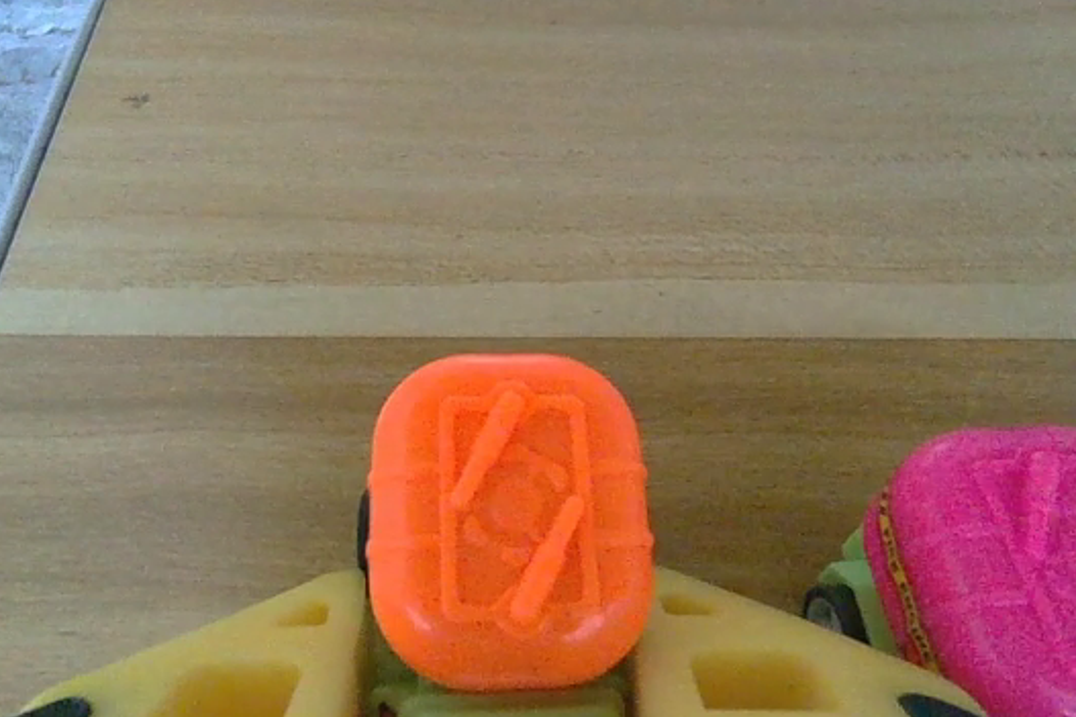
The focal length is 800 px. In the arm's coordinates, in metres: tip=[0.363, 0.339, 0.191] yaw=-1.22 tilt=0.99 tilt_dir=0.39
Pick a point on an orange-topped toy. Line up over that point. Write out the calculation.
Orange-topped toy: at (511, 521)
Going straight down, the gripper lands at: (491, 607)
Gap right in the picture ≈ 0.004 m
Gap up in the picture ≈ 0.001 m
Picture right, in the arm's axes = (cos(yaw), sin(yaw)) = (cos(-1.22), sin(-1.22)) = (0.344, -0.939)
Picture up, in the arm's axes = (-sin(yaw), cos(yaw)) = (0.939, 0.344)
Move = gap right * picture right + gap up * picture up = 0.004 * (0.344, -0.939) + 0.001 * (0.939, 0.344) = (0.002, -0.003) m
Goal = tip + move = (0.363, 0.339) + (0.002, -0.003) = (0.365, 0.336) m
Length of the move = sqrt(0.002^2 + (-0.003)^2) = 0.004 m
Lined up to begin with (within 0.02 m)? 0.004 < 0.02, so yes
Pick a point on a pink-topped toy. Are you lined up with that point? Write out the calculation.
Pink-topped toy: at (1011, 568)
Going straight down, the gripper lands at: (491, 607)
Gap right in the picture ≈ 0.048 m
Gap up in the picture ≈ -0.003 m
Picture right, in the arm's axes = (cos(yaw), sin(yaw)) = (cos(-1.22), sin(-1.22)) = (0.344, -0.939)
Picture up, in the arm's axes = (-sin(yaw), cos(yaw)) = (0.939, 0.344)
Move = gap right * picture right + gap up * picture up = 0.048 * (0.344, -0.939) + (-0.003) * (0.939, 0.344) = (0.014, -0.046) m
Goal = tip + move = (0.363, 0.339) + (0.014, -0.046) = (0.377, 0.293) m
Length of the move = sqrt(0.014^2 + (-0.046)^2) = 0.048 m
Lined up (within 0.02 m)? 0.048 >= 0.02, so no
